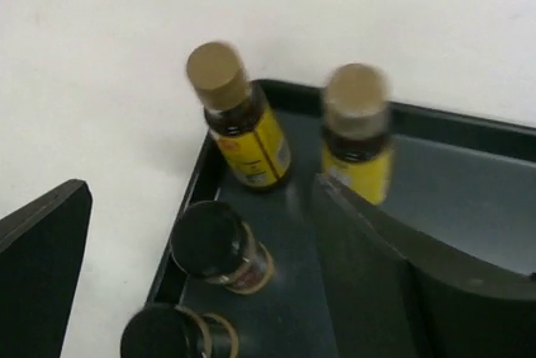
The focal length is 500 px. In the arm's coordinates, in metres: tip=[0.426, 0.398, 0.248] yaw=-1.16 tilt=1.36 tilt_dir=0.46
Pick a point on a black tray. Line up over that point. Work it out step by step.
Black tray: at (522, 198)
Where the gripper would land: (290, 296)
Offset right in the image ≈ 0.158 m
Offset up in the image ≈ 0.053 m
Image right, in the arm's axes = (cos(yaw), sin(yaw)) = (cos(-1.16), sin(-1.16)) = (0.399, -0.917)
Image up, in the arm's axes = (-sin(yaw), cos(yaw)) = (0.917, 0.399)
Move = offset right * image right + offset up * image up = 0.158 * (0.399, -0.917) + 0.053 * (0.917, 0.399) = (0.112, -0.124) m
Target = tip + move = (0.426, 0.398) + (0.112, -0.124) = (0.538, 0.274) m
Length of the move = sqrt(0.112^2 + (-0.124)^2) = 0.167 m
Lined up already (within 0.02 m)? 0.167 >= 0.02, so no
